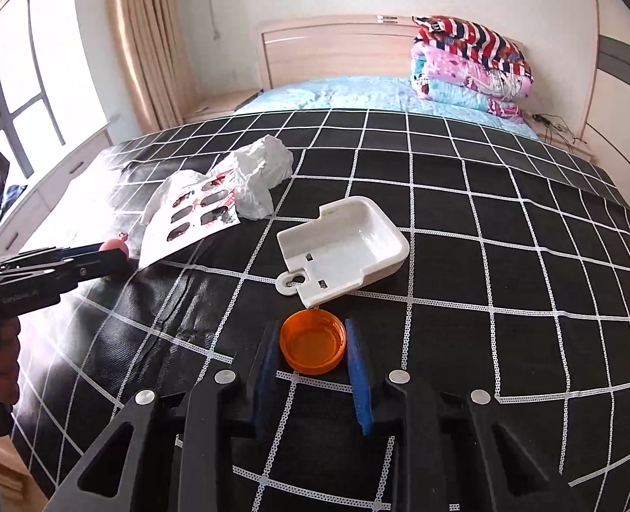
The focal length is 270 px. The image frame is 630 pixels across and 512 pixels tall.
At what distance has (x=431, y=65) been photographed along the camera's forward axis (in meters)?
0.988

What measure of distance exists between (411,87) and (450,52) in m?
0.362

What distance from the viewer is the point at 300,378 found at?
0.114 m

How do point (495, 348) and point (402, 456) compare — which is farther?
point (495, 348)

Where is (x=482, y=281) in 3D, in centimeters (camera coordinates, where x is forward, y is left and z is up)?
(13.3, -9.6, -1.4)

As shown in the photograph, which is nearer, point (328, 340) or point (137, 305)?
point (328, 340)

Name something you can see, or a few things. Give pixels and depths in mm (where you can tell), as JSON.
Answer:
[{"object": "white plastic tray", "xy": [344, 249], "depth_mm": 155}, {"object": "orange bottle cap", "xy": [313, 346], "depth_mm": 118}, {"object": "tissue", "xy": [261, 175], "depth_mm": 192}, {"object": "window", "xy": [20, 87]}]

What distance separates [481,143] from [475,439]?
0.286 meters

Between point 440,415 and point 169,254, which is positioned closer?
point 440,415

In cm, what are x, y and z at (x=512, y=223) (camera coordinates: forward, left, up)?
(15.8, -14.5, 2.5)

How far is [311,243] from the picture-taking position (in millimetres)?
158

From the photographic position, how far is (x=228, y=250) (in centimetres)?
17.3

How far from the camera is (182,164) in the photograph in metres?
0.273

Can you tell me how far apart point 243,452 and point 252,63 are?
6.983 feet

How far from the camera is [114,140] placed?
1184 millimetres

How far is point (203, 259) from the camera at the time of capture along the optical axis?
17.0cm

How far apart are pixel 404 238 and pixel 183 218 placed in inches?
5.77

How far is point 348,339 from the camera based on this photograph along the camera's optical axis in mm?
107
